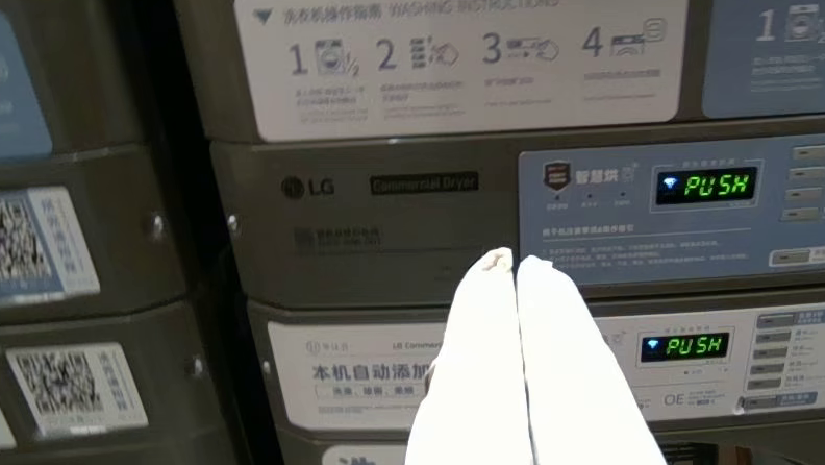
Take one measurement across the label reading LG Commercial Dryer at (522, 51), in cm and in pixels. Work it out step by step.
Actual span ≈ 28.5 cm
Opposite edges: (247, 69), (682, 41)
Apparent span = √((682 - 247)² + (69 - 41)²) = 436 px
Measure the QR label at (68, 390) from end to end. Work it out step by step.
Actual span ≈ 9.5 cm
Opposite edges: (24, 394), (134, 385)
Apparent span = √((134 - 24)² + (394 - 385)²) = 110 px
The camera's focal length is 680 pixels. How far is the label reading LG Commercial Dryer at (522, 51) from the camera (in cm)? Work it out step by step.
Distance = focal length · actual span / apparent span = 680 · 28.5 / 436 = 44.4 cm
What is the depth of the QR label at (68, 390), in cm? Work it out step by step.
Distance = focal length · actual span / apparent span = 680 · 9.5 / 110 = 58.7 cm
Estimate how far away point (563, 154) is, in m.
0.47
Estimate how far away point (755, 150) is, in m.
0.47
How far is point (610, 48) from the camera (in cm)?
43.8
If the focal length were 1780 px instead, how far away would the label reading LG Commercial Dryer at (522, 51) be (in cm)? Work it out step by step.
Distance = focal length · actual span / apparent span = 1780 · 28.5 / 436 = 116.4 cm
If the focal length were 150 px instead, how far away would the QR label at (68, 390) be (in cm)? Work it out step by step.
Distance = focal length · actual span / apparent span = 150 · 9.5 / 110 = 13.0 cm
